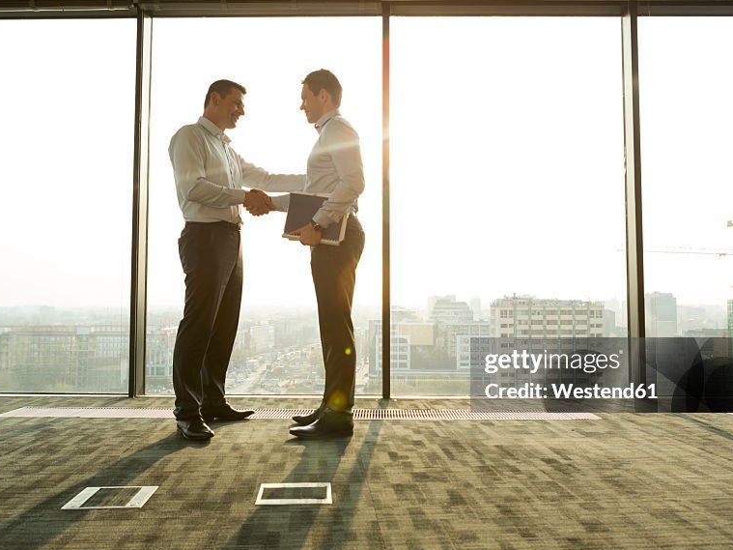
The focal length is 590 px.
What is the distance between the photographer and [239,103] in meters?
2.84

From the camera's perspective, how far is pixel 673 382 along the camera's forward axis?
11.6ft

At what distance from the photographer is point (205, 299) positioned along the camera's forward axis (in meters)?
2.57

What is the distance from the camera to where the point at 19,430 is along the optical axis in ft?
8.77

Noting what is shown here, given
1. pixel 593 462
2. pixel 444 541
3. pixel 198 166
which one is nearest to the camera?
pixel 444 541

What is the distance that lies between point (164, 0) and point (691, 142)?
3.44 metres

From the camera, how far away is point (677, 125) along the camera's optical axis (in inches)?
146

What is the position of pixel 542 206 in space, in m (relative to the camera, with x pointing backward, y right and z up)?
(-3.73, 1.11, 0.44)

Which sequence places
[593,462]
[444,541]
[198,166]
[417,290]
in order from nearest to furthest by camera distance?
1. [444,541]
2. [593,462]
3. [198,166]
4. [417,290]

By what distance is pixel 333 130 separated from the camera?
2591 mm

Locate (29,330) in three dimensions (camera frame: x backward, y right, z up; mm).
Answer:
(-3714, -2098, -341)

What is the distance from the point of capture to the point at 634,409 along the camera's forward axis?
10.9 ft

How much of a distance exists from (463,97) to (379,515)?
2867 mm

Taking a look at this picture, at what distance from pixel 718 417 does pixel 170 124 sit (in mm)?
3519

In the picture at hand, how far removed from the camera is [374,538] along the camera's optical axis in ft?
4.71

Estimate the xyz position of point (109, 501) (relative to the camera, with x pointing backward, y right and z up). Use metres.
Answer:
(-1.71, -0.73, -0.65)

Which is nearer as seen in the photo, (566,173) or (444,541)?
(444,541)

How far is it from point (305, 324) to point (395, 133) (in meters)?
1.30

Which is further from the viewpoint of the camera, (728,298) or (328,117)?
(728,298)

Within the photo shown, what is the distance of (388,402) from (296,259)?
1.02 meters

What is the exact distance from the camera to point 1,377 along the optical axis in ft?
12.1

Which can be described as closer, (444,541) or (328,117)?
(444,541)

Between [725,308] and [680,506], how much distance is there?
2.46 meters
